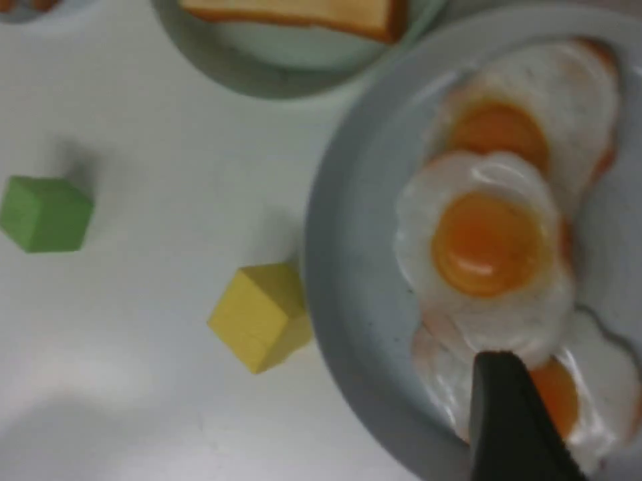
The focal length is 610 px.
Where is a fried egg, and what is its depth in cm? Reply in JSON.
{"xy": [481, 231], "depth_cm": 22.6}
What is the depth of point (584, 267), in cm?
22.8
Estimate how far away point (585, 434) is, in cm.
22.5
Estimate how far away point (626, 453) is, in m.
0.222
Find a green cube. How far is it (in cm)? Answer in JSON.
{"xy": [47, 209], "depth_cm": 34.5}
